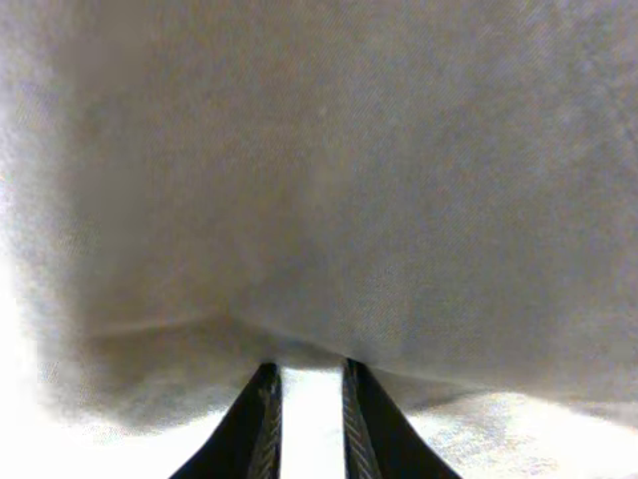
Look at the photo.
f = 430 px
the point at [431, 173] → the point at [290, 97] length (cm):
2.9
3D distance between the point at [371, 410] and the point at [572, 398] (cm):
4.9
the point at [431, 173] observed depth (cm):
8.0
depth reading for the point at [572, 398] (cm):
9.2
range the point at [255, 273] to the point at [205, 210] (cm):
1.7
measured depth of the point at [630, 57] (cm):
6.9
